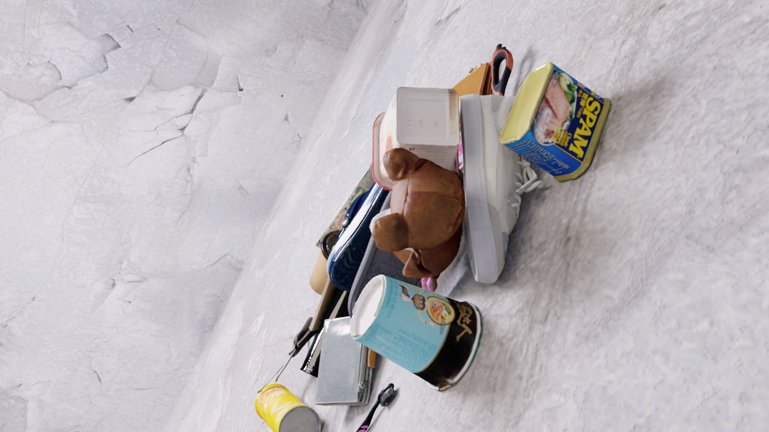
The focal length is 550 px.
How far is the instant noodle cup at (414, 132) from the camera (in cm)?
70.1
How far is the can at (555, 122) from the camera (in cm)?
59.4
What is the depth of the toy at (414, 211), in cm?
65.5
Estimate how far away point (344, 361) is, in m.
0.810
